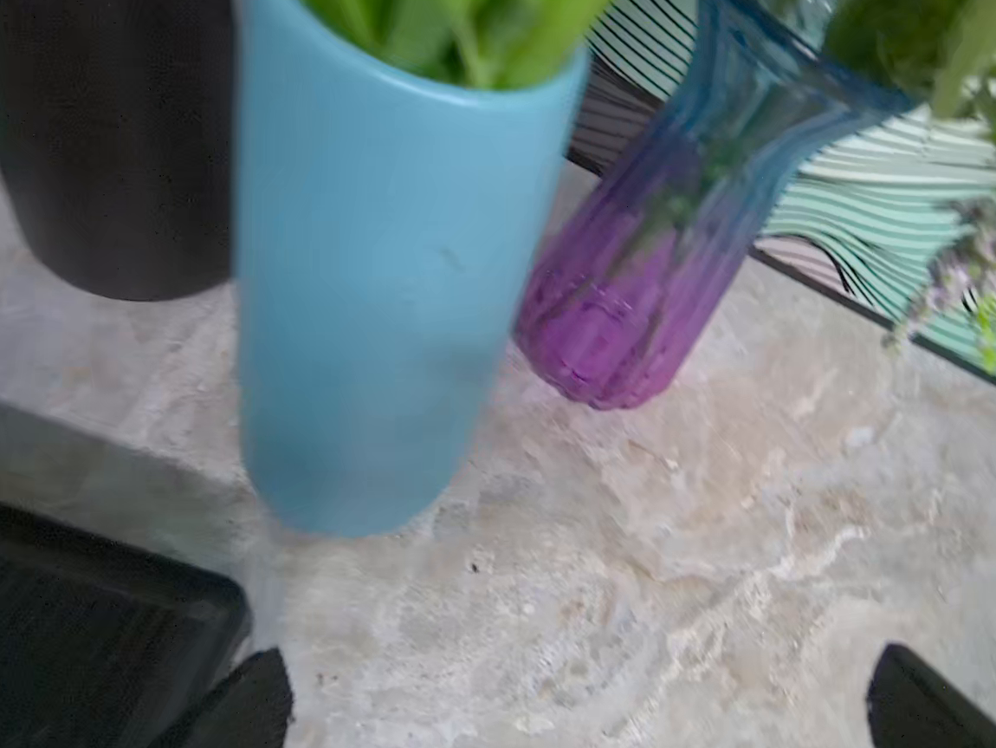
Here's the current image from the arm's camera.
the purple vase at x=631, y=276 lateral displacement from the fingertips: right: 0.027 m
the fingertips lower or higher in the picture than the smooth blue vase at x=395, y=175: lower
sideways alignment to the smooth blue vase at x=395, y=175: left: 0.037 m
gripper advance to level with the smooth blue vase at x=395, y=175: 0.056 m
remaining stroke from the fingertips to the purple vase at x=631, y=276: 0.213 m
